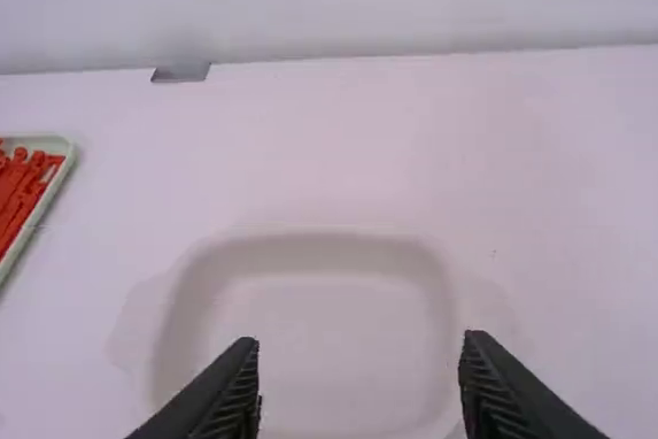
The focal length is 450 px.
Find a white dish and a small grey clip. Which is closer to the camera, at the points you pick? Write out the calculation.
White dish: at (302, 332), depth ≈ 30.8 cm
Small grey clip: at (180, 74), depth ≈ 52.4 cm
Compare the depths: 30.8 < 52.4
Answer: white dish
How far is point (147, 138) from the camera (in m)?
0.447
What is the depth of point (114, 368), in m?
0.301
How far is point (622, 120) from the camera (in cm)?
42.2
